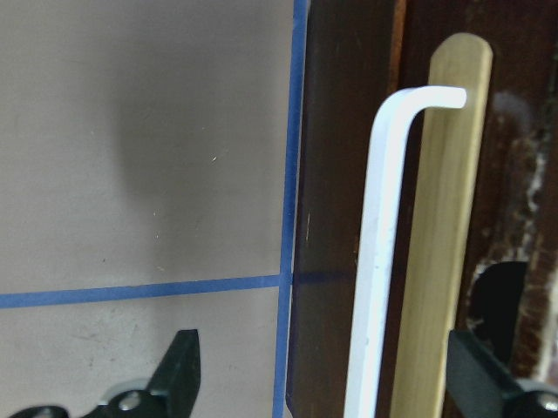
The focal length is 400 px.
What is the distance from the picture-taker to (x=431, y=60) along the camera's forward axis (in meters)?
0.170

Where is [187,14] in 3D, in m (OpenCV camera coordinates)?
(-0.062, -0.130, 0.267)

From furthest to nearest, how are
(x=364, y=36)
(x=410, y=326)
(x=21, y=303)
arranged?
(x=21, y=303) > (x=364, y=36) > (x=410, y=326)

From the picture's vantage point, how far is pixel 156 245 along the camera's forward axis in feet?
0.947

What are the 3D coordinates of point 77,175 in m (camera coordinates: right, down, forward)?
(-0.133, -0.023, 0.264)

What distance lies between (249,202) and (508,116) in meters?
0.198

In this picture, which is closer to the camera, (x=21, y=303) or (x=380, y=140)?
(x=380, y=140)

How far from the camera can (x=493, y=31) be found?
14.2 centimetres

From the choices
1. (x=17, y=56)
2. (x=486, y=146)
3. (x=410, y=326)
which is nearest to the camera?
(x=486, y=146)

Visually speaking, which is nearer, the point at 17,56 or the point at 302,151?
the point at 17,56

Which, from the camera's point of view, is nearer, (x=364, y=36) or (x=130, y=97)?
(x=364, y=36)

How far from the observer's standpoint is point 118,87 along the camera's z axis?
0.858 feet

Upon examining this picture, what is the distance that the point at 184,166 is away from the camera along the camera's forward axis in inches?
11.20

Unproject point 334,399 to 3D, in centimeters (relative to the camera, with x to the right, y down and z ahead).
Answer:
(3.4, 12.2, 26.1)

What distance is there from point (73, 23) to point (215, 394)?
0.935ft

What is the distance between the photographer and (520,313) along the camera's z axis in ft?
0.434

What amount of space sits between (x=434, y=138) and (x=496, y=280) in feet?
0.198

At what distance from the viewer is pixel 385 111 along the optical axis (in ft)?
0.492

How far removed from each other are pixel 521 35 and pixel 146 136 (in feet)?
0.725

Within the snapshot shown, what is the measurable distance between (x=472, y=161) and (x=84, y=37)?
0.235m

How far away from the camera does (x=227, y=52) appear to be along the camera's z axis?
10.98 inches

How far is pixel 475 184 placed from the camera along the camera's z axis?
0.150 metres

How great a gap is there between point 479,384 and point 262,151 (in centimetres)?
21.7
